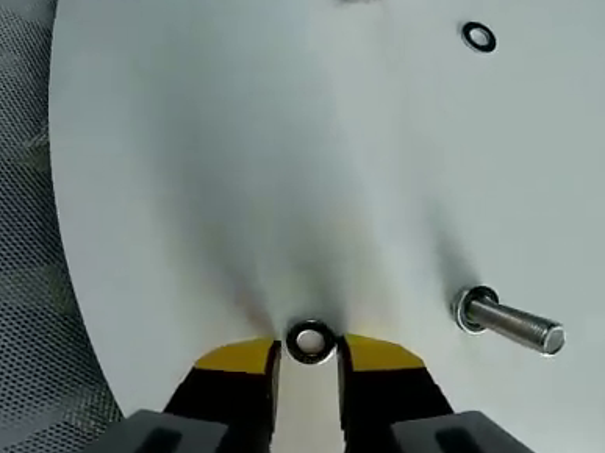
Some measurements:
Between the spare washer at [479, 36] and the thin stud at [508, 322], which is nearer the lens?
a. the thin stud
b. the spare washer
=> a. the thin stud
Can you measure the thin stud at [508, 322] to the spare washer at [479, 36]?
a. 471 mm
b. 879 mm
c. 135 mm
d. 253 mm
=> c. 135 mm
How far off is the surface at [565, 206] from the surface at [158, 49]?
a. 220 mm
b. 399 mm
=> a. 220 mm
